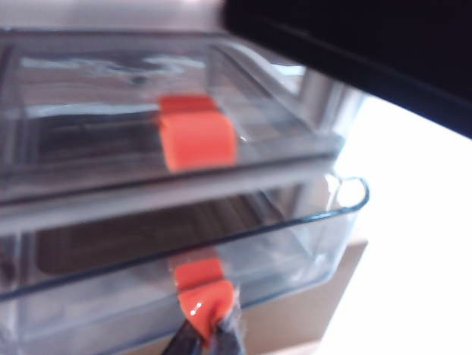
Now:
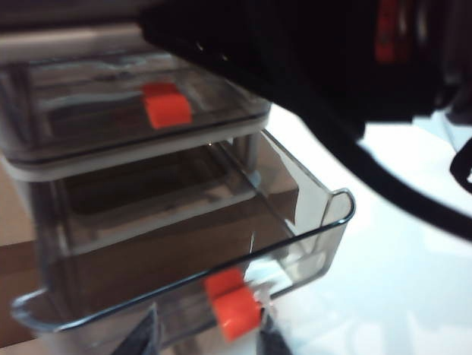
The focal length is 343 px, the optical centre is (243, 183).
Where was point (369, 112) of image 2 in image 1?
moved
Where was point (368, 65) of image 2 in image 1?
moved
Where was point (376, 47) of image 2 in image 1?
moved
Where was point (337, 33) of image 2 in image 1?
out of view
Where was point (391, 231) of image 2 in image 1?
[443, 288]
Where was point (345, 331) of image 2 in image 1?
out of view
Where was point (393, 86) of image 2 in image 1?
moved
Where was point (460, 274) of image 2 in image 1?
out of view
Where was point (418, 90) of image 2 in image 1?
moved
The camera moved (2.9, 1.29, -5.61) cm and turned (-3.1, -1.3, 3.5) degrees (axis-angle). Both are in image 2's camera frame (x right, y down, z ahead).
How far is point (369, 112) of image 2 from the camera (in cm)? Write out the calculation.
In image 1: it moved, so can't triangulate
Depth by eye ~ 9.2 cm
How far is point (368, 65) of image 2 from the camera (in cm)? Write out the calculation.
In image 1: it moved, so can't triangulate
Depth by eye ~ 8.8 cm
